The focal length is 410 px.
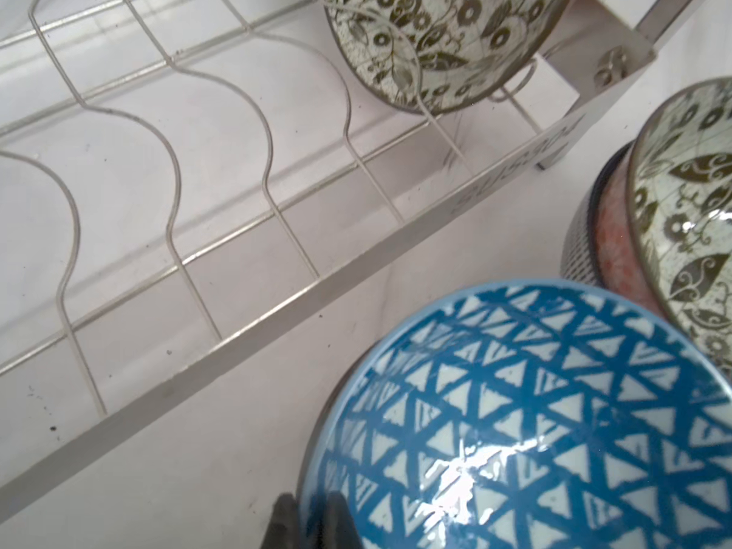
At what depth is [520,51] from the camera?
164 mm

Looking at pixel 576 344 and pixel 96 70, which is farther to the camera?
pixel 96 70

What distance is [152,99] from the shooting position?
0.628 feet

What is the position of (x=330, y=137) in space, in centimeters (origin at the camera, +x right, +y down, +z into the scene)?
(-1.9, -6.5, 20.9)

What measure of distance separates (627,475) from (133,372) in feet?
0.558

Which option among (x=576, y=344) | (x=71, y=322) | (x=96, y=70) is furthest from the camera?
(x=96, y=70)

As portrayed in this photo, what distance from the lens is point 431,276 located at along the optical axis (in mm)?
194

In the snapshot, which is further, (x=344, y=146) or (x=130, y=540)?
(x=344, y=146)

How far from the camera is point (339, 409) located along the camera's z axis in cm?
9.2

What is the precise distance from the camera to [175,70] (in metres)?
0.201

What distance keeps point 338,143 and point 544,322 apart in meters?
0.129

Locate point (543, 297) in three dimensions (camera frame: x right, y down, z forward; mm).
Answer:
(48, 6, 119)

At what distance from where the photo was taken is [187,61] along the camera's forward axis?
205 mm

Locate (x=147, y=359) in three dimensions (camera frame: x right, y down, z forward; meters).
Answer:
(-0.088, 0.032, 0.152)

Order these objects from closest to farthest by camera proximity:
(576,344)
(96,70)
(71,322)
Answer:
(576,344)
(71,322)
(96,70)

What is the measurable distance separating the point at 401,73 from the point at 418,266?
0.273ft

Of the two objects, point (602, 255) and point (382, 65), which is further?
point (382, 65)

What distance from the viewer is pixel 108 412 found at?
0.469 feet

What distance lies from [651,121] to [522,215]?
0.265 ft

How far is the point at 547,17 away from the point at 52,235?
207mm

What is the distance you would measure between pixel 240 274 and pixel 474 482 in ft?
0.377

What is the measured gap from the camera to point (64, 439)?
13.8cm

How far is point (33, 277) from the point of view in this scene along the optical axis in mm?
152
